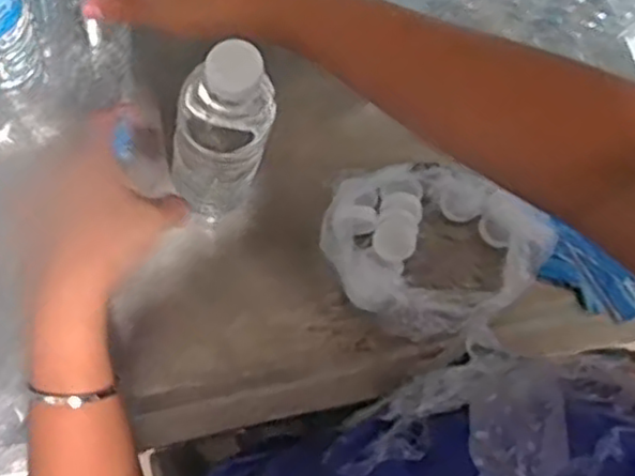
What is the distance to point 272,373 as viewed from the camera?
1.781ft

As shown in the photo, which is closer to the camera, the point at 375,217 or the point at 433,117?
the point at 433,117

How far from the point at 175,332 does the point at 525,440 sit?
32.0 centimetres

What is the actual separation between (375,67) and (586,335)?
1.018 ft

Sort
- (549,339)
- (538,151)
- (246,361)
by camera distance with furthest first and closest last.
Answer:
(549,339) → (246,361) → (538,151)

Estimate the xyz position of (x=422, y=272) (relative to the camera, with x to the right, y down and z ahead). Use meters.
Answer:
(0.077, 0.026, 0.585)

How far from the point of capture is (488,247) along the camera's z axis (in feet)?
1.99

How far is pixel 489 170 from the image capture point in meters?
0.43

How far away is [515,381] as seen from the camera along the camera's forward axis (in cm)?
34.0

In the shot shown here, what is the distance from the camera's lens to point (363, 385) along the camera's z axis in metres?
0.56

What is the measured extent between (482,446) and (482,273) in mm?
297

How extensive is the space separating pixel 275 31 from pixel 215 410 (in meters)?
0.28

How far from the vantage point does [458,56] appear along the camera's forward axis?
39.9 centimetres

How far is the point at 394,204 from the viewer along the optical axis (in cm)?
58.7

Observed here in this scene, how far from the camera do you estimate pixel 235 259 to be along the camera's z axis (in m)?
0.59

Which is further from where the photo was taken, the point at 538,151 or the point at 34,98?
the point at 34,98

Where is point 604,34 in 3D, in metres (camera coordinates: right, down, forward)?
(0.240, -0.176, 0.671)

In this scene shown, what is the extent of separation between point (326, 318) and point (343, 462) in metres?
0.16

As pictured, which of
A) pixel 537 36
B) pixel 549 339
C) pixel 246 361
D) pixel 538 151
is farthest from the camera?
pixel 537 36

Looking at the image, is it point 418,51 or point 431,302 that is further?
point 431,302

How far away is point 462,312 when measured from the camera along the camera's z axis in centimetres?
57.3

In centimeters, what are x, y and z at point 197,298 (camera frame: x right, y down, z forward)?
(-9.8, 4.9, 57.5)

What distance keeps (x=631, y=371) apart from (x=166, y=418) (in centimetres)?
31.5
